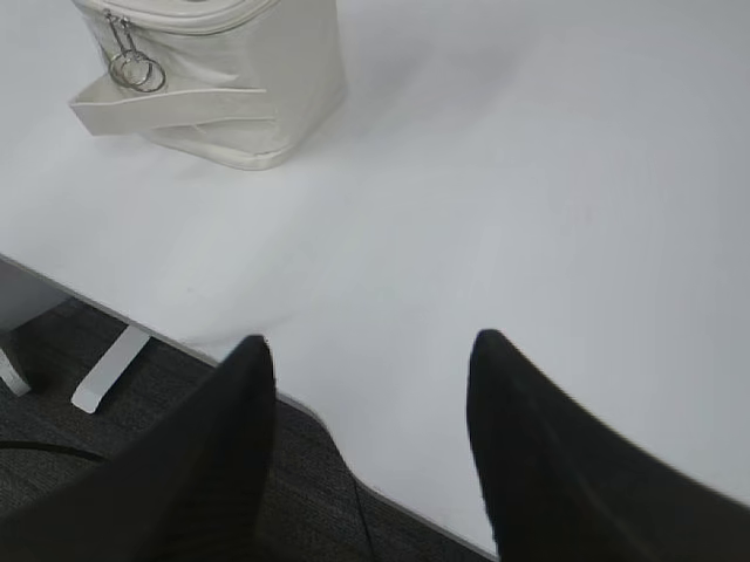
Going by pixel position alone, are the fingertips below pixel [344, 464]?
no
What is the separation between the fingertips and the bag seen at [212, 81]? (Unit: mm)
336
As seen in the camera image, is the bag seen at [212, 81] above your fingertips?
yes
